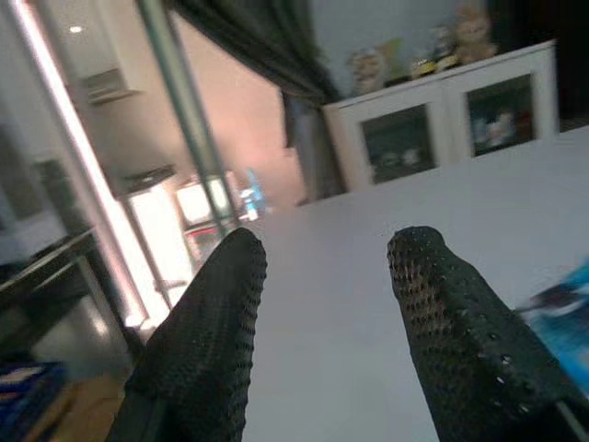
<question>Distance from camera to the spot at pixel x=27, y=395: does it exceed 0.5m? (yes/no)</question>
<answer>Yes.</answer>
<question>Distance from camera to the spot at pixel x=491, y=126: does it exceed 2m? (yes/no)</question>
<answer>No.</answer>
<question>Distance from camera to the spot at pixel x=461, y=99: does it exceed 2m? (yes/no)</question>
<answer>No.</answer>
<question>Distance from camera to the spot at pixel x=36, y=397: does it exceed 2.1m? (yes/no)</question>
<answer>No.</answer>
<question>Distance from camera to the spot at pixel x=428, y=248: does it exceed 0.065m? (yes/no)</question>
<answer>Yes.</answer>
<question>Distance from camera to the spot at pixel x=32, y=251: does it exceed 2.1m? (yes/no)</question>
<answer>No.</answer>
